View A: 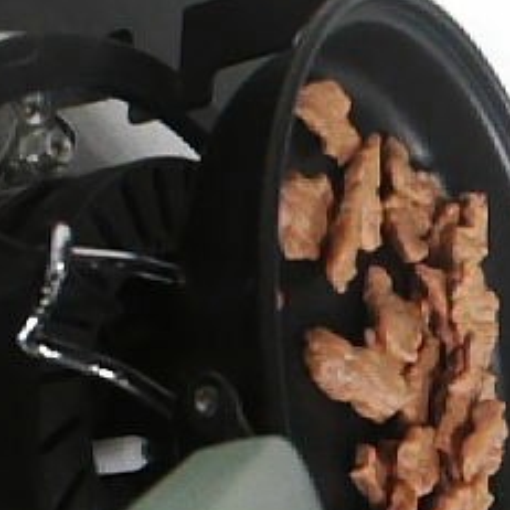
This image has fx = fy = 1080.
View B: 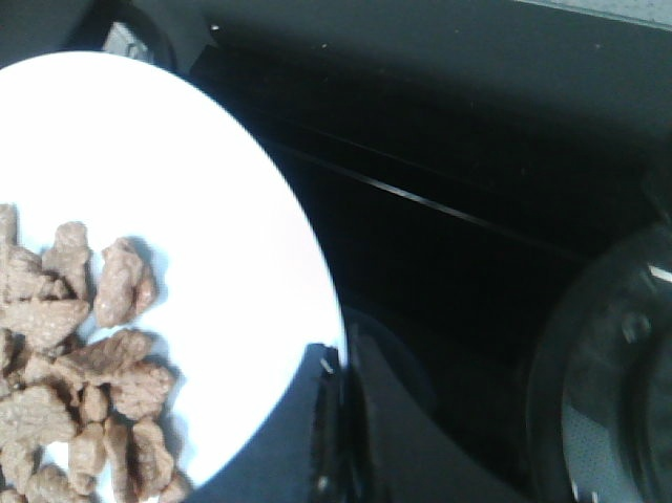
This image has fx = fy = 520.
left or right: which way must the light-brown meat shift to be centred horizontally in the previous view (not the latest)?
left

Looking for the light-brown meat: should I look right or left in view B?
left

